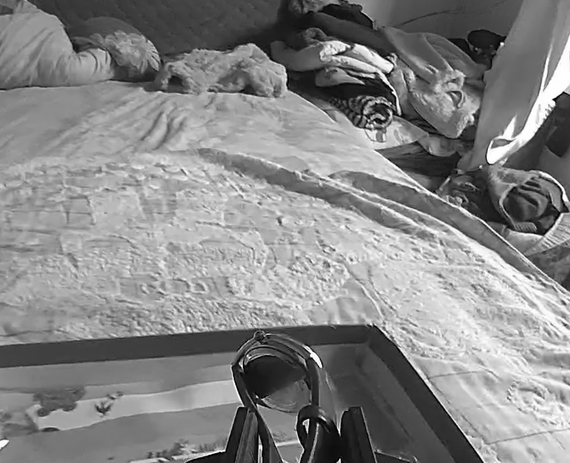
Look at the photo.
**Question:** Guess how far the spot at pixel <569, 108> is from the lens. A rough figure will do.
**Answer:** 1.7 m

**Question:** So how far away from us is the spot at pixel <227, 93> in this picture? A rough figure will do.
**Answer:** 1.4 m

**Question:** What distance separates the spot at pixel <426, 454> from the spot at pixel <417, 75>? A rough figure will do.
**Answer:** 1.7 m

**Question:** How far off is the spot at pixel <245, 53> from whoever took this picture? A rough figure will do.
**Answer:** 1.5 m

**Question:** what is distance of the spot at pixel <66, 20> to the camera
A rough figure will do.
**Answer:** 1.4 m

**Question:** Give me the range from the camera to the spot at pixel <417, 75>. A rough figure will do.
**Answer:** 1.7 m

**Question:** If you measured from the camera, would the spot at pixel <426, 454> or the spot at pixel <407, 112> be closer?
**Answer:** the spot at pixel <426, 454>

